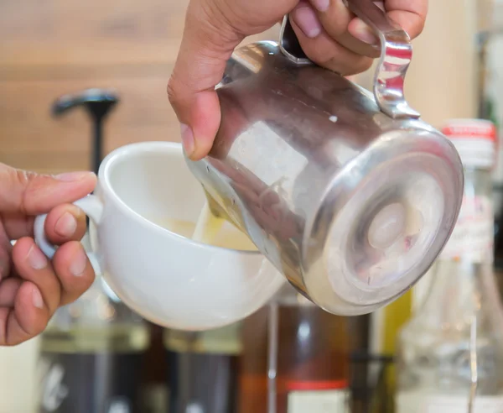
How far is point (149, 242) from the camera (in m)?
0.84
